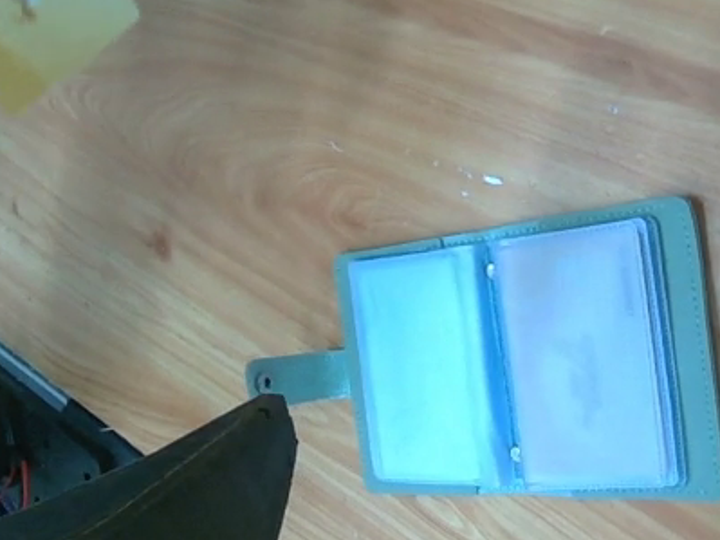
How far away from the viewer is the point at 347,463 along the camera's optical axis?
0.352 metres

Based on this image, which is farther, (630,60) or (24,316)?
(24,316)

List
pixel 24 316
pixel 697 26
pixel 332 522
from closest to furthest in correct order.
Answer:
pixel 697 26 < pixel 332 522 < pixel 24 316

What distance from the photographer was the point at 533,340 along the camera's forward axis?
27.8 cm

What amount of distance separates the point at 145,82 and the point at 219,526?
341 mm

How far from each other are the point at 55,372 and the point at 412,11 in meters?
0.313

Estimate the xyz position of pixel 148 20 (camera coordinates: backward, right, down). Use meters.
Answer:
(-0.415, -0.100, -0.122)

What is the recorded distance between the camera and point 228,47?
381mm

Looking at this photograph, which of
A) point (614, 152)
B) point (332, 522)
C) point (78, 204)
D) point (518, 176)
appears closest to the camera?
point (614, 152)

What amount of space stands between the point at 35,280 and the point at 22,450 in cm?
10.1

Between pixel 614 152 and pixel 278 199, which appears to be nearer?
pixel 614 152

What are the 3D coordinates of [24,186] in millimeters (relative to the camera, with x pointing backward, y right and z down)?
(-498, -190, -47)

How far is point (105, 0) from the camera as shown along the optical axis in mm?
262

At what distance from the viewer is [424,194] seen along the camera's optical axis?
315mm

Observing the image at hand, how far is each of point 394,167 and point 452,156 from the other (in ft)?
0.094

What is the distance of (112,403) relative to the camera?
0.461m

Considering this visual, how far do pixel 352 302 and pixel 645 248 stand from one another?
5.14 inches

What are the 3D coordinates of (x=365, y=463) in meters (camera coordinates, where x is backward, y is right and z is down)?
(-0.336, 0.003, 0.084)

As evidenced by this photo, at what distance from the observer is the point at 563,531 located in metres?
0.284

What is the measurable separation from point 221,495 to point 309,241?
0.803 ft

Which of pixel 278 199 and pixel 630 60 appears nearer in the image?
pixel 630 60

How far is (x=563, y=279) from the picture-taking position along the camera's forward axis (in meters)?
0.268

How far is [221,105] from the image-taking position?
1.271ft
